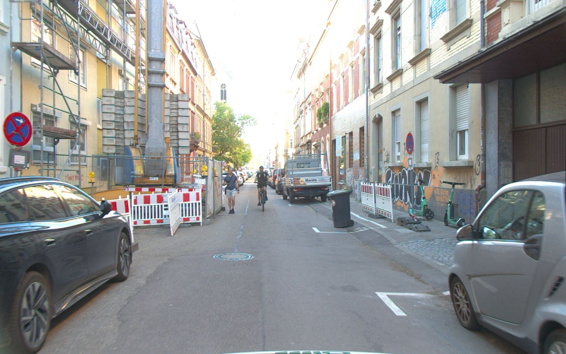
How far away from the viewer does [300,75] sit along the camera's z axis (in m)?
55.9

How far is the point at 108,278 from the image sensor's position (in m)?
6.38

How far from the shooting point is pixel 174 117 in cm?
1873

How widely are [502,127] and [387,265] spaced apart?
4734 mm

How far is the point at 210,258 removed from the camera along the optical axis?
8474mm

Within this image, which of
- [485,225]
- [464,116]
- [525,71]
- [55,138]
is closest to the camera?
[485,225]

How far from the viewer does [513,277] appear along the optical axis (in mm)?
3912

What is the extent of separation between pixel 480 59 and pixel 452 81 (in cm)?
166

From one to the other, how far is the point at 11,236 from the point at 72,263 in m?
1.33

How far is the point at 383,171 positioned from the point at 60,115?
42.6 feet

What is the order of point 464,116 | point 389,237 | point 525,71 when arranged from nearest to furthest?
point 525,71
point 389,237
point 464,116

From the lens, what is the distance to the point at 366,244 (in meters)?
11.1

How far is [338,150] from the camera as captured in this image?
2912 cm

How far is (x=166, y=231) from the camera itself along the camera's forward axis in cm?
1324

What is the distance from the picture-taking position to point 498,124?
11.0 metres

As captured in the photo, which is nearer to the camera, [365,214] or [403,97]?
[365,214]

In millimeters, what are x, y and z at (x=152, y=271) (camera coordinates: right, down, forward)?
(-2229, 1520, 7833)

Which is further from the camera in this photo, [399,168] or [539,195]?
[399,168]

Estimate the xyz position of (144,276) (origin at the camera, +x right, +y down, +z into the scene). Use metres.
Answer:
(-2.24, 1.53, 7.42)

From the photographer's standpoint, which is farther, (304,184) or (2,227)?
(304,184)

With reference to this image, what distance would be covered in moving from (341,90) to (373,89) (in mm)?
9620

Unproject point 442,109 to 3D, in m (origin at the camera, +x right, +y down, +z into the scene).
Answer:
(4.67, -1.85, 14.32)

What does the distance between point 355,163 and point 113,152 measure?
13.9m
